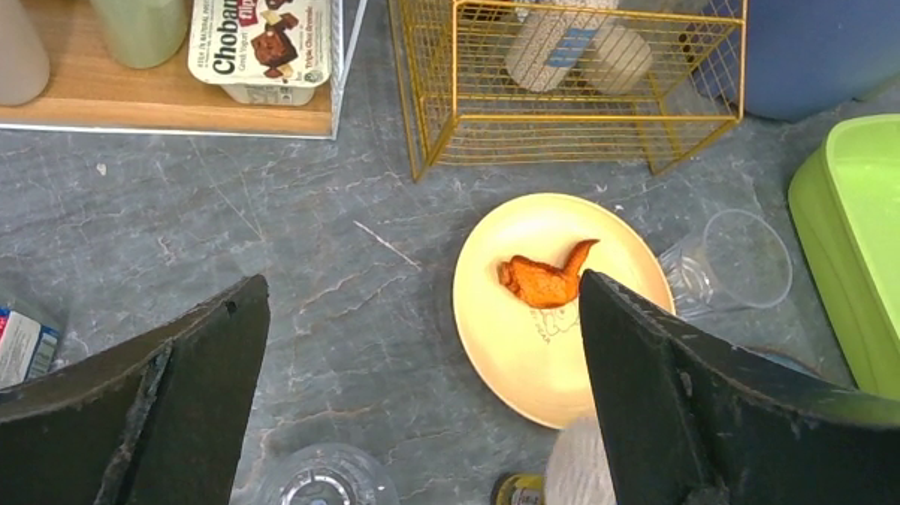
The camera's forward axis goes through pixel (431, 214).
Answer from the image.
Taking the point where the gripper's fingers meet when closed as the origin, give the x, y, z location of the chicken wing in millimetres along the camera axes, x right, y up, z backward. [98, -40, -335]
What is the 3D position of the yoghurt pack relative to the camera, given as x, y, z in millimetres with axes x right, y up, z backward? [-137, 140, -471]
